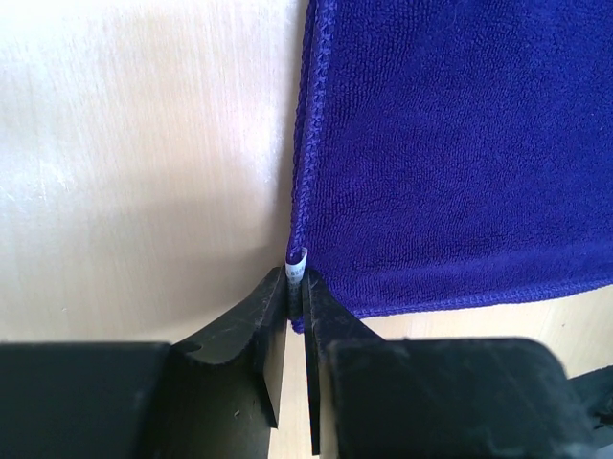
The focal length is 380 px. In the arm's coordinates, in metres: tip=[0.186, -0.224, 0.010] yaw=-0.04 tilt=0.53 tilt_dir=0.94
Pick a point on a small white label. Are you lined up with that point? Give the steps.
Small white label: at (296, 272)
Where the gripper would land: (294, 275)
Error right in the image ≈ -0.001 m
Error up in the image ≈ 0.007 m
Image right, in the arm's axes = (cos(yaw), sin(yaw)) = (cos(-0.04), sin(-0.04)) = (0.999, -0.040)
Image up, in the arm's axes = (-sin(yaw), cos(yaw)) = (0.040, 0.999)
Move = error right × image right + error up × image up = -0.001 × (0.999, -0.040) + 0.007 × (0.040, 0.999) = (-0.001, 0.007) m
Goal = tip + move = (0.186, -0.224) + (-0.001, 0.007) = (0.185, -0.217) m
Length of the move = √((-0.001)² + 0.007²) = 0.007 m
Lined up (within 0.02 m)? 0.007 < 0.02, so yes
